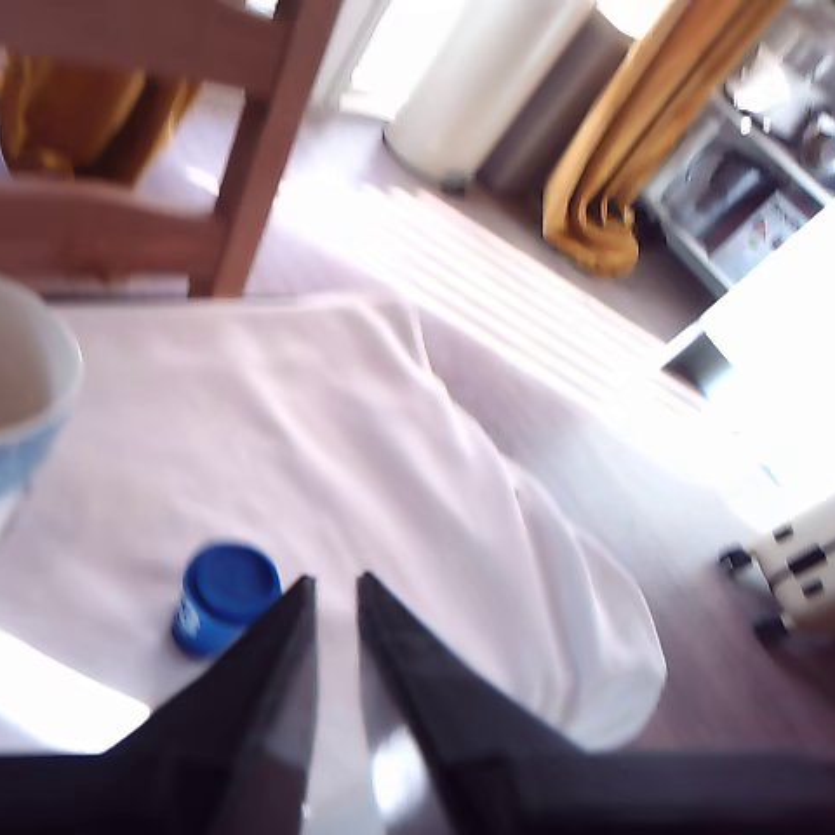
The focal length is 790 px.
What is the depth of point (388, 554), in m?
0.380
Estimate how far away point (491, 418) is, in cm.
165.6
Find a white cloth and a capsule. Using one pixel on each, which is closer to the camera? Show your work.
White cloth: pixel (315, 451), depth ≈ 40.9 cm
Capsule: pixel (223, 597), depth ≈ 28.2 cm
Depths: 28.2 < 40.9
Closer to the camera: capsule
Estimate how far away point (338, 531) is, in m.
0.376
